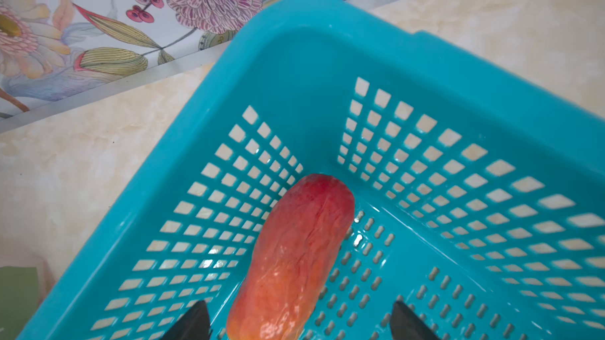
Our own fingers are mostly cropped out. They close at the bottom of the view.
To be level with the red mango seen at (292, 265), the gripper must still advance 0.035 m.
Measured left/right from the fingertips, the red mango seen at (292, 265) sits 0.007 m left.
